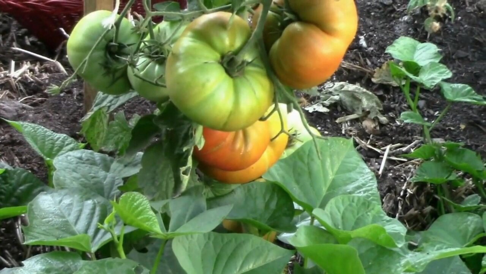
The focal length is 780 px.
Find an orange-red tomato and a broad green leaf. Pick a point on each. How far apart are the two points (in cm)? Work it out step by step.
Orange-red tomato: pixel (262, 160), depth ≈ 65.9 cm
Broad green leaf: pixel (324, 173), depth ≈ 71.6 cm
Difference across the image ≈ 6.0 cm
Depth difference = 71.6 − 65.9 = 5.7 cm
Distance = √(difference across the image² + depth difference²) = √(6.0² + 5.7²) = 8.3 cm
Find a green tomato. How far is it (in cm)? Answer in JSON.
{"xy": [216, 74], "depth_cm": 53.0}
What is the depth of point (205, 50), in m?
0.534
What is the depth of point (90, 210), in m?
0.657
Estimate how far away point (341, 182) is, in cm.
71.6
